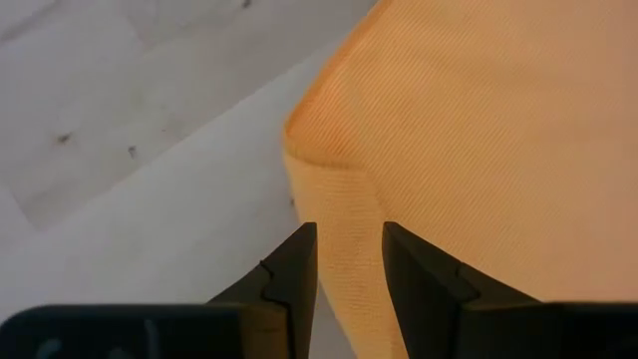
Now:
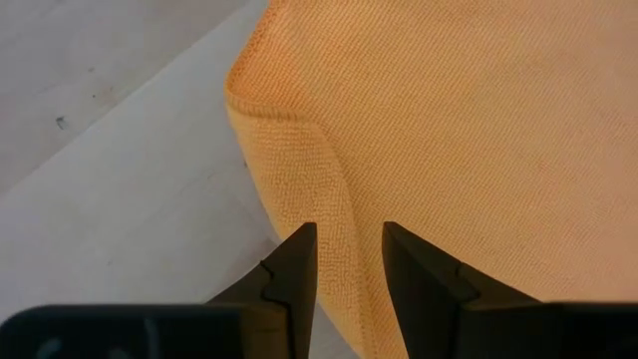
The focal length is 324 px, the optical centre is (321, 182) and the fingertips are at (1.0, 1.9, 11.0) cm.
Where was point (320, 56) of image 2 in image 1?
[370, 110]
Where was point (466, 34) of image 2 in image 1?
[511, 98]
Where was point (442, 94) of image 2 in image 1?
[483, 151]
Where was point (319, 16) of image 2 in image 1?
[374, 74]
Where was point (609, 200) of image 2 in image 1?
out of view
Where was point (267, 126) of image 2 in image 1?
[316, 167]
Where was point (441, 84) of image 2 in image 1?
[482, 141]
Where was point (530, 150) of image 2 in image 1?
[560, 199]
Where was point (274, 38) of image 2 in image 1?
[330, 92]
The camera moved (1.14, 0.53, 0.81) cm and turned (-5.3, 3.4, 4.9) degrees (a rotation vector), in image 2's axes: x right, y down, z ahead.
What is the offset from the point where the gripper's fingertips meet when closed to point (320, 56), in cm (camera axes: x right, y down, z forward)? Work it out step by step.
Match in image 1: (370, 110)
Lens distortion: small
With the camera's turn undone = (370, 110) rotated by (5.3, -3.4, -4.9) degrees = (344, 75)
Disparity in x = 344 - 320 = 24 px
Pixels from centre = 344 - 321 = 23 px
Depth = (focal length × move right - pixels from centre × move ahead) / disparity = (324 × 1.14 - 23 × 0.81) / 24 = (369.36 - 18.63) / 24 = 350.73 / 24 = 14.6 cm
Right of the camera = (x - centre x) × depth / focal length = (320 - 321) × 14.6 / 324 = 0.0 cm
Down from the camera = (y - centre y) × depth / focal length = (56 - 182) × 14.6 / 324 = -5.7 cm
Offset = (right, down, depth) - fingertips = (0.0, -5.7, 14.6) - (1.0, 1.9, 11.0) = (-1.0, -7.6, 3.6) cm
Would the fingertips close on that exact spot? no
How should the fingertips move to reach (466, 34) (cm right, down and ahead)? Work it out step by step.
Match in image 1: (511, 98)
Lens distortion: small
With the camera's turn undone = (511, 98) rotated by (5.3, -3.4, -4.9) degrees = (482, 53)
Disparity in y = 53 - 34 = 19 px
Pixels from centre = 53 - 182 = -129 px
Depth = (focal length × move down - pixels from centre × move ahead) / disparity = (324 × 0.53 - (-129) × 0.81) / 19 = (171.72 - (-104.49)) / 19 = 276.21 / 19 = 14.5 cm
Right of the camera = (x - centre x) × depth / focal length = (466 - 321) × 14.5 / 324 = 6.5 cm
Down from the camera = (y - centre y) × depth / focal length = (34 - 182) × 14.5 / 324 = -6.6 cm
Offset = (right, down, depth) - fingertips = (6.5, -6.6, 14.5) - (1.0, 1.9, 11.0) = (5.5, -8.5, 3.5) cm
Would the fingertips close on that exact spot? no
